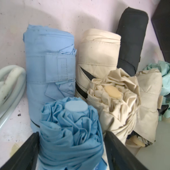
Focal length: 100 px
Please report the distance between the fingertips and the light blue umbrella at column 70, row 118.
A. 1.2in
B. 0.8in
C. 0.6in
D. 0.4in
A
